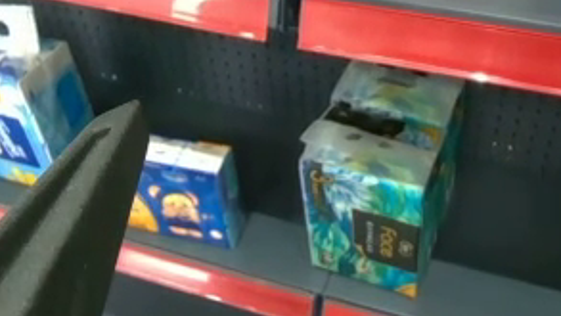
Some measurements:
The point at (134, 2) appears at a camera distance of 50.1 centimeters.
The Euclidean distance from the point at (512, 14) to the point at (414, 154) measures 21.7 centimeters.
The point at (537, 62) is at a depth of 40.7 centimeters.
In the real scene, the point at (537, 62) and the point at (393, 230) are separated by 27.2 centimeters, point to point.
The distance from the camera to the point at (414, 154) is 60.5 centimeters.
Measured from the camera, the point at (512, 14) is 41.0 centimeters away.
The vector from the point at (177, 270) to the point at (134, 2) has a length of 35.9 centimeters.
Measured from the camera, the point at (177, 270) is 75.6 centimeters away.
